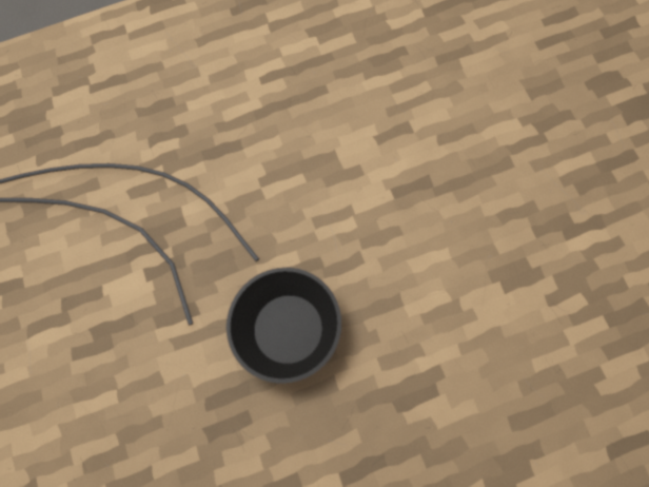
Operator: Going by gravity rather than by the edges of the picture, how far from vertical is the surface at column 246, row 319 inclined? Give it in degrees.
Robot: 29
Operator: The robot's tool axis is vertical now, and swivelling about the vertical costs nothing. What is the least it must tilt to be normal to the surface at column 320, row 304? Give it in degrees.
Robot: 61
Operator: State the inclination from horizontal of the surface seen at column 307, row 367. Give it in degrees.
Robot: 62
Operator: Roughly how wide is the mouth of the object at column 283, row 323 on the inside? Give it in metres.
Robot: 0.06
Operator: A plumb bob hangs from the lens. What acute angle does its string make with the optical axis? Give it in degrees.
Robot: 18
